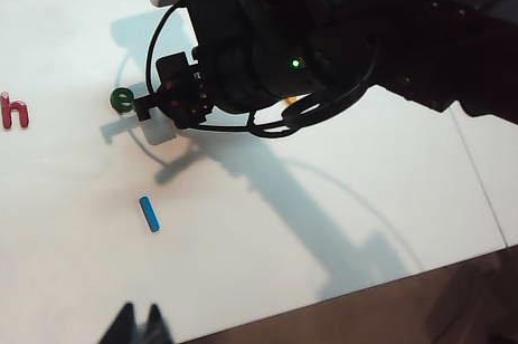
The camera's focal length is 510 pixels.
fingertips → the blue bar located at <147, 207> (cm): 35.2
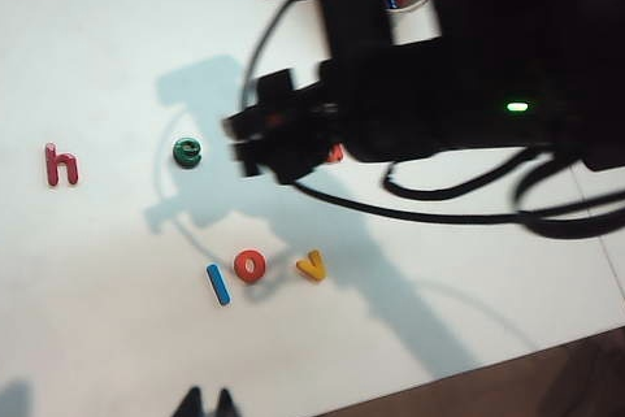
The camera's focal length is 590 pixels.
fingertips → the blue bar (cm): 35.2
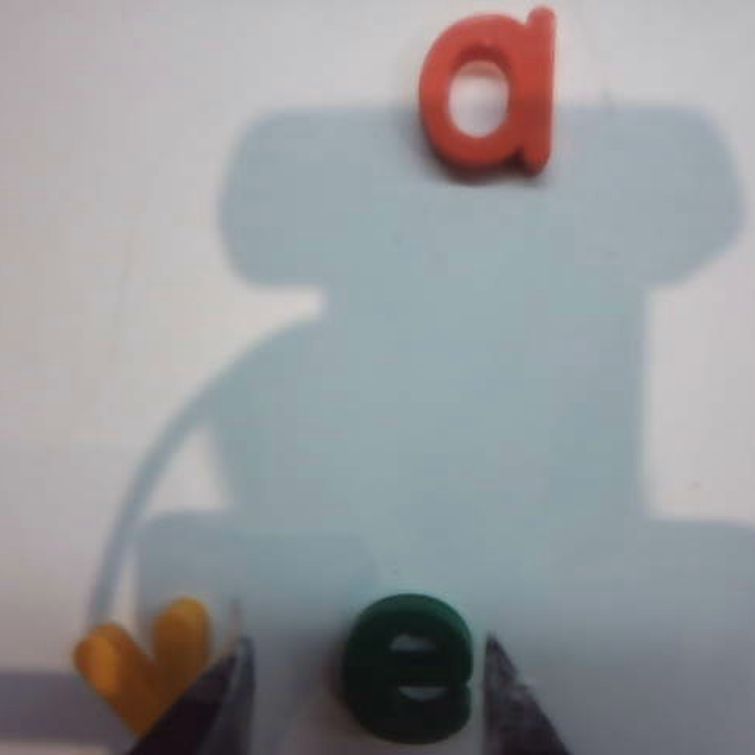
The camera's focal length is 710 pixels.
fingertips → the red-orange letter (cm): 9.0
